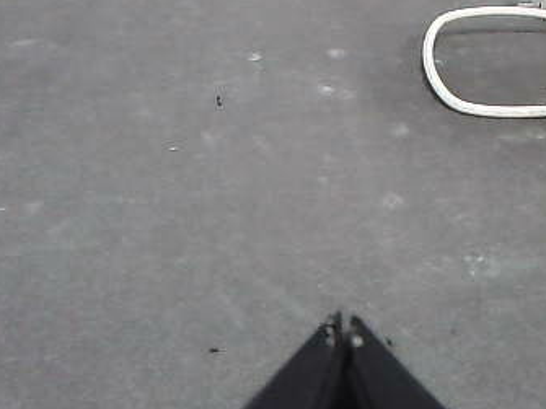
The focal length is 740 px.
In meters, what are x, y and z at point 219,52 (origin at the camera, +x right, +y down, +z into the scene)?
(-0.043, -0.121, 0.595)

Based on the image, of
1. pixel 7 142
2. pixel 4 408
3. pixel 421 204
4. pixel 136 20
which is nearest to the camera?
pixel 4 408

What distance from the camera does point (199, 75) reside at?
0.56 metres

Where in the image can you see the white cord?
[527,69]

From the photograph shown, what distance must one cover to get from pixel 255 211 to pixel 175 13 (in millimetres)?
341

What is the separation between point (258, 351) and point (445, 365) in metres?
0.08

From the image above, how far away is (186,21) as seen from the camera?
660 millimetres

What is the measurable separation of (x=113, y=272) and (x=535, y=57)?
380mm

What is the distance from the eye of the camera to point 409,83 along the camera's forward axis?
0.53 meters

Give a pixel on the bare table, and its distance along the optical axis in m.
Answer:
[105, 209], 0.405 m

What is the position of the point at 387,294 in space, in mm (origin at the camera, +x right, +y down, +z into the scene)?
(52, 41, 334)

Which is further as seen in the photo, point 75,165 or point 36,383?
point 75,165

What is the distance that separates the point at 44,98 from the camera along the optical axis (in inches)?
20.77

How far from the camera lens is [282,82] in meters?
0.54

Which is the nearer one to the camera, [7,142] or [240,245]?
[240,245]

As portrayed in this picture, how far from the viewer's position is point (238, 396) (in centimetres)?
28.9

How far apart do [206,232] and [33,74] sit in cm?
25.7

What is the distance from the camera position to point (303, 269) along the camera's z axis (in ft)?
1.16

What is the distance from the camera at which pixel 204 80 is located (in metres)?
0.55
